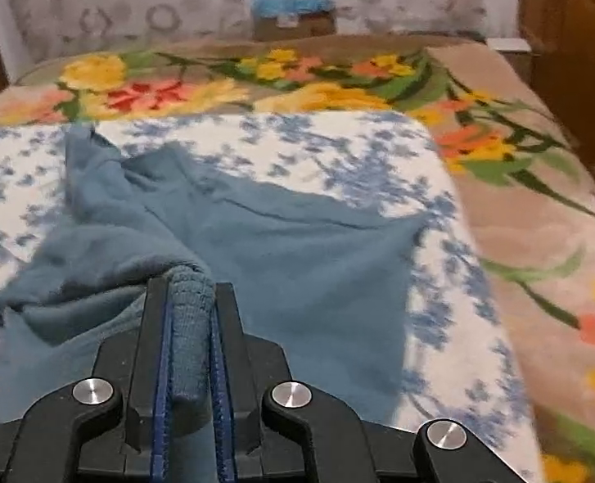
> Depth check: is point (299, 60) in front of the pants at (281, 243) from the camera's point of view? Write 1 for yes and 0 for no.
0
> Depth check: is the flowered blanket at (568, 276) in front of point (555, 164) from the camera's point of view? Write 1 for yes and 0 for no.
1
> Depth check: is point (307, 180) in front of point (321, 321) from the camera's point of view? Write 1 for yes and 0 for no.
0
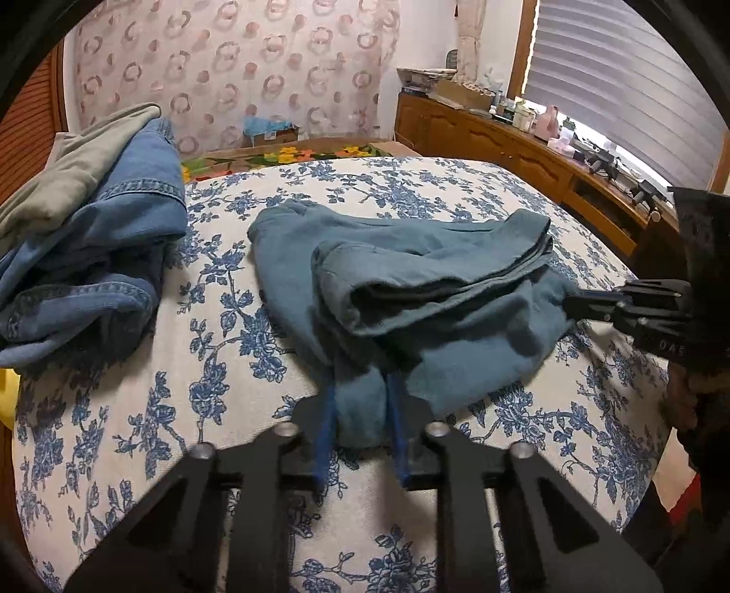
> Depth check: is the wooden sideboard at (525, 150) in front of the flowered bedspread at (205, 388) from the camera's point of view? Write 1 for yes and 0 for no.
0
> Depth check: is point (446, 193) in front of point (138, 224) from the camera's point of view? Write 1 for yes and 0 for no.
0
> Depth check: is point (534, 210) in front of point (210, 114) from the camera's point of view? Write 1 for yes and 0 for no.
1
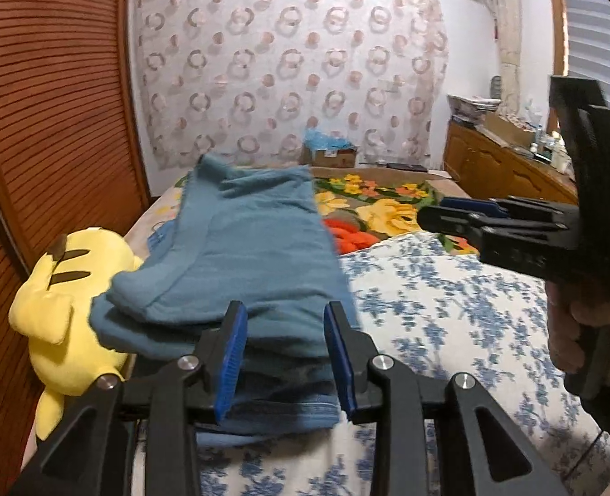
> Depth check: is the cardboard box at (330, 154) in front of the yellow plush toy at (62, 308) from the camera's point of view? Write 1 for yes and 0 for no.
0
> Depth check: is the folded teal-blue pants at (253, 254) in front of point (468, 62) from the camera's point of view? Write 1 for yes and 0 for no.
1
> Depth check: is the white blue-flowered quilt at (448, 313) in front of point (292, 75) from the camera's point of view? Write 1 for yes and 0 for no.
1
